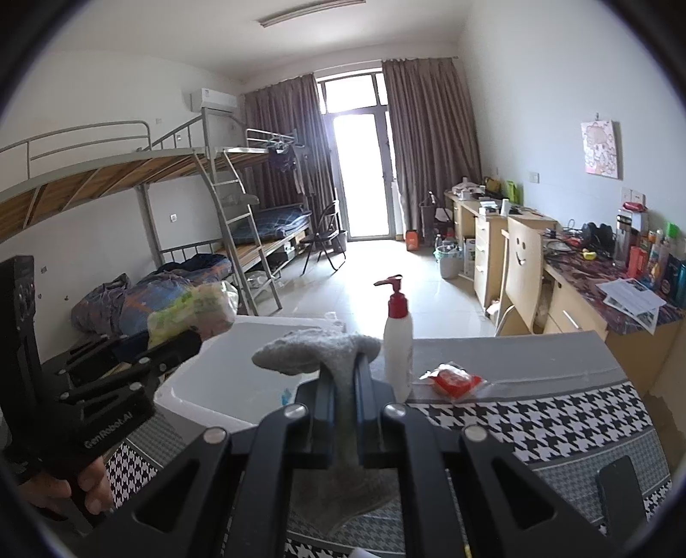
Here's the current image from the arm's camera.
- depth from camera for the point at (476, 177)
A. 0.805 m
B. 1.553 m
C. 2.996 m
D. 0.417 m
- C
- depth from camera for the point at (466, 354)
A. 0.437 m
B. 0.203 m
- A
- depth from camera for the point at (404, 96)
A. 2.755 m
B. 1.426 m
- A
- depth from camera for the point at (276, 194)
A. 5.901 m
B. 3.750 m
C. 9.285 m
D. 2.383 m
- B
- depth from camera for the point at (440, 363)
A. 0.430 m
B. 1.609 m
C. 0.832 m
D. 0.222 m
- A
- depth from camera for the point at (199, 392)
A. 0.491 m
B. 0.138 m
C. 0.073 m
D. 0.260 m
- D
